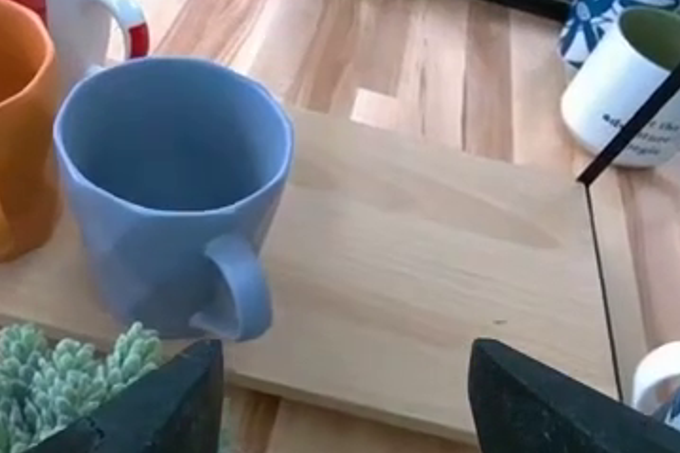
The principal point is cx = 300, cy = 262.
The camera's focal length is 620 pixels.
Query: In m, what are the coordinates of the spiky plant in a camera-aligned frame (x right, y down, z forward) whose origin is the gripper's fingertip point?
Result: (-0.085, 0.022, 0.074)
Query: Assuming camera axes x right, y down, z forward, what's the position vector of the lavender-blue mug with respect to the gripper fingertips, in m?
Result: (-0.072, -0.058, 0.185)
